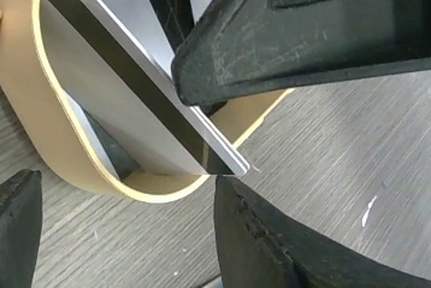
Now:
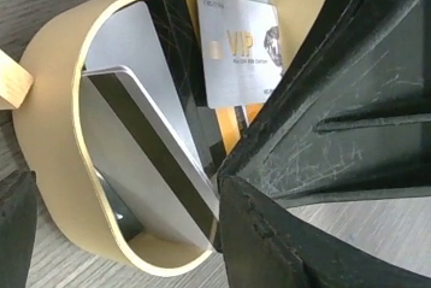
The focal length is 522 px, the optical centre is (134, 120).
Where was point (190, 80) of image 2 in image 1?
[177, 16]
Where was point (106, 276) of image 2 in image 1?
[107, 217]
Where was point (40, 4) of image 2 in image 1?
out of view
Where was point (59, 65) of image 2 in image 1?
out of view
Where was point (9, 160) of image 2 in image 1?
out of view
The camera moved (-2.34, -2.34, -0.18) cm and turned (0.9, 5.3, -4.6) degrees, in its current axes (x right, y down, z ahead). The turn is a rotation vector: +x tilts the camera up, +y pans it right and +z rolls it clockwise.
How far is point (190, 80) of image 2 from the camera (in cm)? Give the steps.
Match in image 1: (177, 16)
Lens distortion: small
Corrected for the turn = (177, 16) rotated by (-0.9, -5.3, 4.6) degrees = (136, 27)
Shift in x = 136 - 190 = -54 px
Pixels from centre = 136 - 134 = 2 px
Depth = (focal length * move right - pixels from centre * move ahead) / shift = (522 * (-2.34) - 2 * (-0.18)) / (-54) = (-1221.48 - (-0.36)) / (-54) = -1221.12 / (-54) = 22.6 cm
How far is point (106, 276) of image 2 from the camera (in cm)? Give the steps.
Match in image 1: (107, 217)
Lens distortion: small
Corrected for the turn = (107, 217) rotated by (-0.9, -5.3, 4.6) degrees = (50, 222)
Shift in x = 50 - 106 = -56 px
Pixels from centre = 50 - 134 = -84 px
Depth = (focal length * move right - pixels from centre * move ahead) / shift = (522 * (-2.34) - (-84) * (-0.18)) / (-56) = (-1221.48 - 15.12) / (-56) = -1236.6 / (-56) = 22.1 cm
